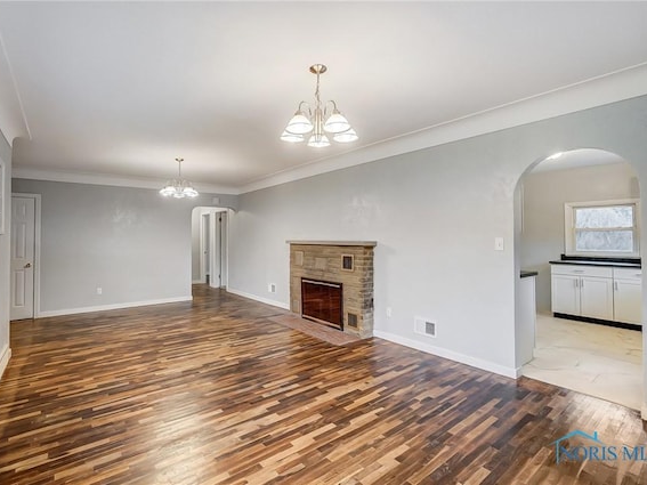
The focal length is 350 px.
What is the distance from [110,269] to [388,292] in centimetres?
525

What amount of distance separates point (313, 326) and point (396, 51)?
3896mm

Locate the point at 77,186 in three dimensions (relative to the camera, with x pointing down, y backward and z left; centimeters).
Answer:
(-101, -619, 447)

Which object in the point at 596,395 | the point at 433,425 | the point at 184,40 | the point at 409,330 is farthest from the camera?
the point at 409,330

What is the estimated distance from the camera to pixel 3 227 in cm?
348

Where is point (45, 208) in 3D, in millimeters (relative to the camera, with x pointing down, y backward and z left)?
(-591, -5895, 4819)

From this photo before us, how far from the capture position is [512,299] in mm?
3446

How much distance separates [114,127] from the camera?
376cm

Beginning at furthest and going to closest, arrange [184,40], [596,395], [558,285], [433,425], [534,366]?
[558,285] > [534,366] > [596,395] > [433,425] > [184,40]

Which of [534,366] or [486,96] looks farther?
[534,366]

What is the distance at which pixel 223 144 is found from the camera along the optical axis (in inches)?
177

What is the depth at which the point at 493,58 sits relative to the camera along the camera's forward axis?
247cm

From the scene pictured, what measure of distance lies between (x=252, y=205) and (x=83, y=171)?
3149 mm

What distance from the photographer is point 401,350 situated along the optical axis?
4.20 metres

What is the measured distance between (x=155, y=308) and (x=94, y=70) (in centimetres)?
496

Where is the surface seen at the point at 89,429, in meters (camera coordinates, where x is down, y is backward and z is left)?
(1.31, -2.40, 1.64)

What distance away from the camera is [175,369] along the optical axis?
11.6 ft

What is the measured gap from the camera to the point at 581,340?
15.1ft

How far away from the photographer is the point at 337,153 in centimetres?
524

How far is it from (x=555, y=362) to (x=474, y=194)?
78.3 inches

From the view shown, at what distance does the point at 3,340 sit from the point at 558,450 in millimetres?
5055

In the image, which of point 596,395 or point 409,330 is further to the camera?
point 409,330

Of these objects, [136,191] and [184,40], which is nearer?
[184,40]
